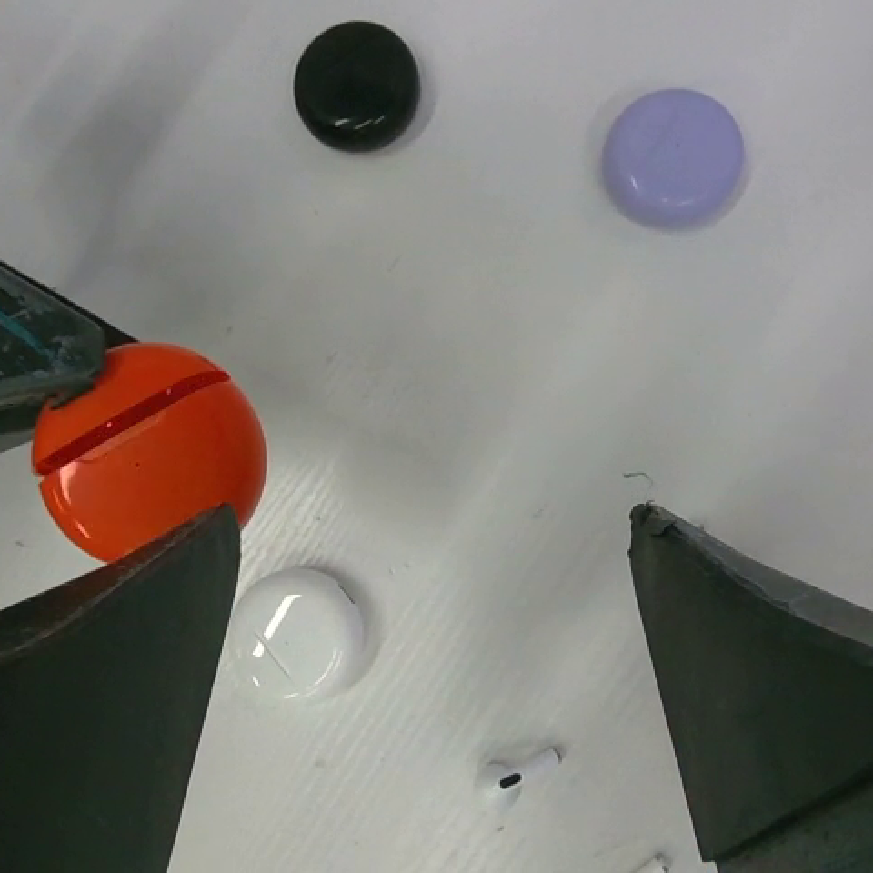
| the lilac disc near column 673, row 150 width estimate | 1.9 inches. |
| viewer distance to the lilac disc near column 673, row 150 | 9.8 inches. |
